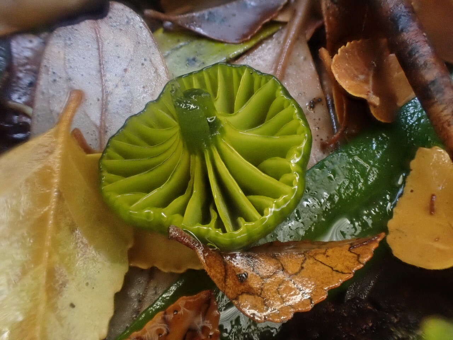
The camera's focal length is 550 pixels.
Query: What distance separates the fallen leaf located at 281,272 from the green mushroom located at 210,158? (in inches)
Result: 0.6 in
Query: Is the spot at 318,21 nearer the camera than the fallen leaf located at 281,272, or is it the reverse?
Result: the fallen leaf located at 281,272
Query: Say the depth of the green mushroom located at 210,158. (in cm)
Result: 5.9 cm
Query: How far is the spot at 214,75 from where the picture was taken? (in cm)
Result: 6.5 cm
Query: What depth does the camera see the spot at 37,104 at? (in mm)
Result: 70 mm
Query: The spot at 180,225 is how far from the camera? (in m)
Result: 0.054 m
